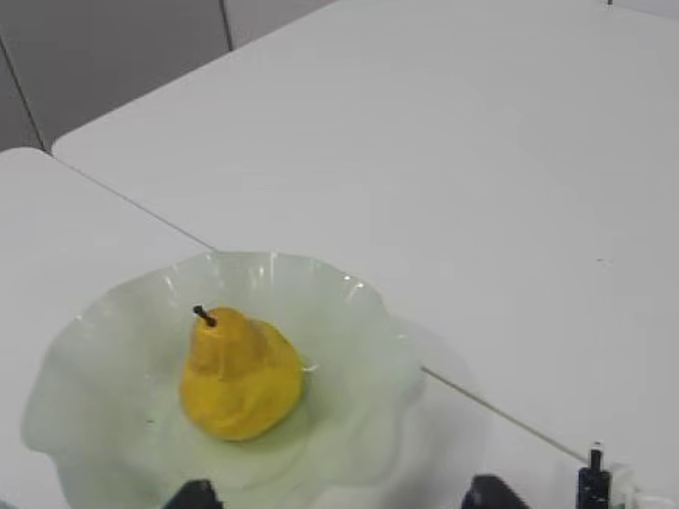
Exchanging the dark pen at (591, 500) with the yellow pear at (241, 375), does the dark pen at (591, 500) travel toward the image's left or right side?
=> left
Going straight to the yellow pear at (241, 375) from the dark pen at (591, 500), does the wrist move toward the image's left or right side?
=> left
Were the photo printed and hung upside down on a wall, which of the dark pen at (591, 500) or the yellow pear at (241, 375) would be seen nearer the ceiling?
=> the dark pen
